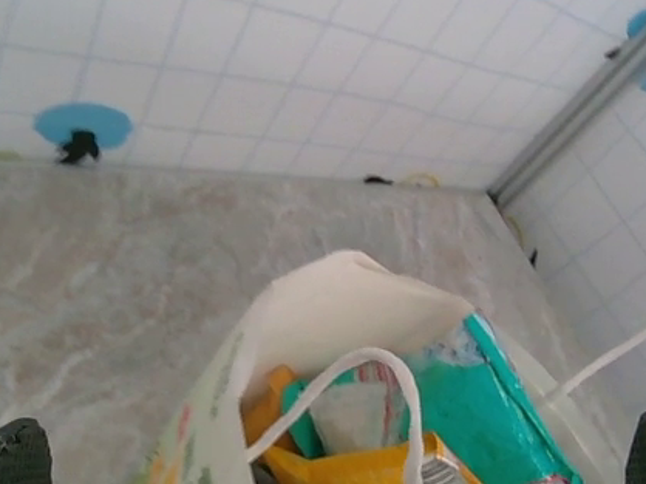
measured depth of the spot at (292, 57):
24 inches
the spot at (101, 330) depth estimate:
19 inches
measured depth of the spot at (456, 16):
25 inches
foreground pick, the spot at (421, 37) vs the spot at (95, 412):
The spot at (95, 412)
